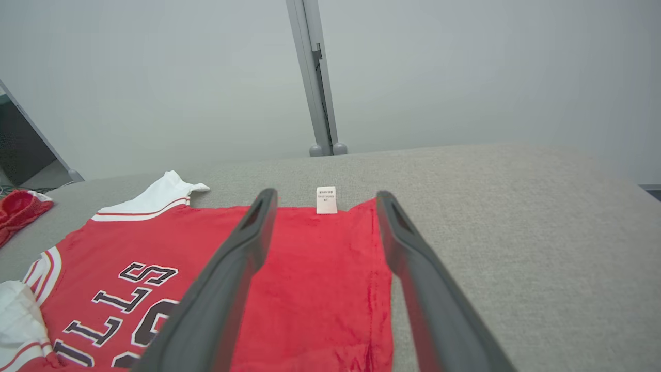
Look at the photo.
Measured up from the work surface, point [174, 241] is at 0.0 inches.
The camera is 7.8 inches above the work surface.
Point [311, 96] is 0.9 inches above the work surface.
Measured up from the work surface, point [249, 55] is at 5.4 inches.
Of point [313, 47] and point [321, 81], point [313, 47] is higher.
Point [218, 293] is 5.7 inches above the work surface.
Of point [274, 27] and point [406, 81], point [274, 27] is higher.
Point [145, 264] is 0.0 inches above the work surface.
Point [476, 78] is 1.1 inches above the work surface.
